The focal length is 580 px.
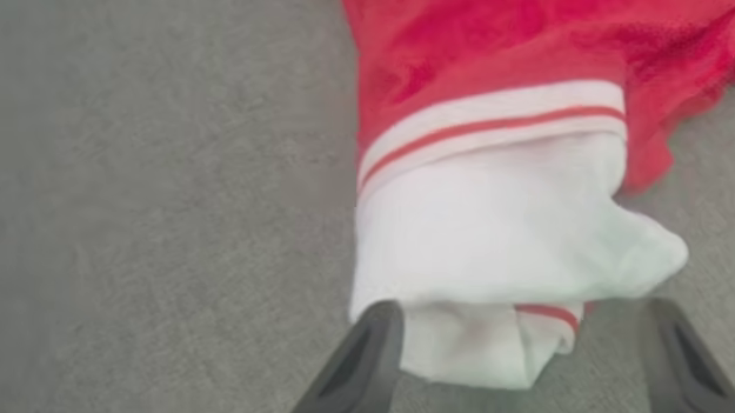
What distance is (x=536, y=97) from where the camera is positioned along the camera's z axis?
0.484ft

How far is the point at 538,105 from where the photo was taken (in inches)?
5.78

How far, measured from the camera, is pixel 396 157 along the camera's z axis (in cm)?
15.5

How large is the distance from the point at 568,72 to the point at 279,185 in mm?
97

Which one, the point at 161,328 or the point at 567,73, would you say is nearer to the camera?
the point at 567,73

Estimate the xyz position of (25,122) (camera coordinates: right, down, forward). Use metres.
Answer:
(-0.110, -0.027, 0.221)

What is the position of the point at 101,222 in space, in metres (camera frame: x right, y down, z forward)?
(-0.080, 0.005, 0.204)

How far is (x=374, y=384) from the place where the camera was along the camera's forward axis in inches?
3.47

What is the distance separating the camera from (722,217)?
0.176m

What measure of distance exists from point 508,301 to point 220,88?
0.126 meters

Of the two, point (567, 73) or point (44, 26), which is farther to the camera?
point (44, 26)

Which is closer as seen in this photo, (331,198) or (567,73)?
(567,73)

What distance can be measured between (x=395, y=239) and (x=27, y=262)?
4.90 inches

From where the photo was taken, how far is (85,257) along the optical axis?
0.201 meters

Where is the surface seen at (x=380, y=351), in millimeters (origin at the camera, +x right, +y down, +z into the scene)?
(2, 22, 92)

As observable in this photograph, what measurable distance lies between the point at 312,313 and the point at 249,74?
0.085 metres

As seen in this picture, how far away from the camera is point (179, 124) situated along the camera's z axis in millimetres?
209

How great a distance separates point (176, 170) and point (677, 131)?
169 millimetres

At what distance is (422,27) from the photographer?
0.566 feet

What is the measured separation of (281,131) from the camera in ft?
0.663

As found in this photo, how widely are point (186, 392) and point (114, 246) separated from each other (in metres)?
0.051
